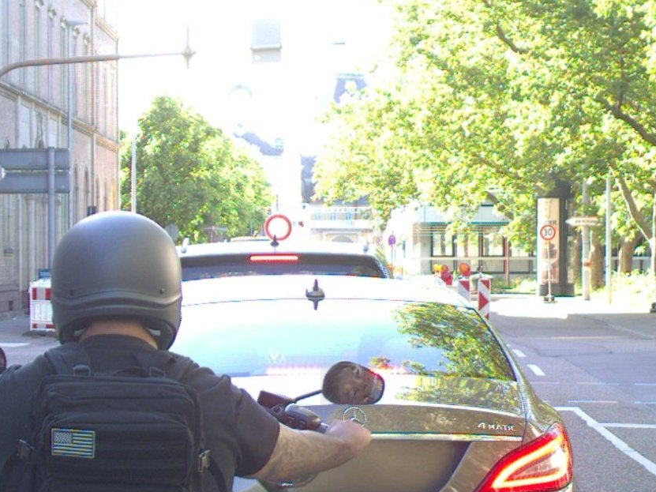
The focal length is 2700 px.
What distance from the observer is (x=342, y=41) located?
51.8 meters

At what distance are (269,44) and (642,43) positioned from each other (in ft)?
71.3

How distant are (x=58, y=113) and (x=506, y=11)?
1289 centimetres

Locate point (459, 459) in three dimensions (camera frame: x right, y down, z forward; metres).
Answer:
(0.45, 0.72, 9.20)

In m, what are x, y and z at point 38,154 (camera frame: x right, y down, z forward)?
(-6.93, -2.17, 64.86)

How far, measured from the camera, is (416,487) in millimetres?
9162

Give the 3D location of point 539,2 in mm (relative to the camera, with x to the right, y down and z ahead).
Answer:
(5948, -6779, 75949)

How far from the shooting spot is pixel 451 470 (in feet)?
29.8

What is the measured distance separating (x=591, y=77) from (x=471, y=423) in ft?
210

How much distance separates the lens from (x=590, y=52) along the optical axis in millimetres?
69701

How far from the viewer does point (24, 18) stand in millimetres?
67542

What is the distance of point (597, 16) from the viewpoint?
2726 inches

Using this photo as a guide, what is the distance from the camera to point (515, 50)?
3051 inches

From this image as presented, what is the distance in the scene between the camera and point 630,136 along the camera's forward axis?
245 feet

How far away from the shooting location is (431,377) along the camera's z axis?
32.5 feet
